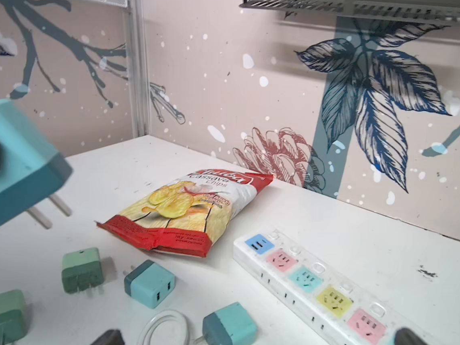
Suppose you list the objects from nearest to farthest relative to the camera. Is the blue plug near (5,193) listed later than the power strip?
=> no
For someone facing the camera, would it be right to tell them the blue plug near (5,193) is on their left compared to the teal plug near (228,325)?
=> no
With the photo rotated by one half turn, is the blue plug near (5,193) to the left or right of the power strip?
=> right
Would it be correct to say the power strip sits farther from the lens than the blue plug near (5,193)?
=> yes
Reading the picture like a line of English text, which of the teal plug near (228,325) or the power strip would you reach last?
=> the power strip
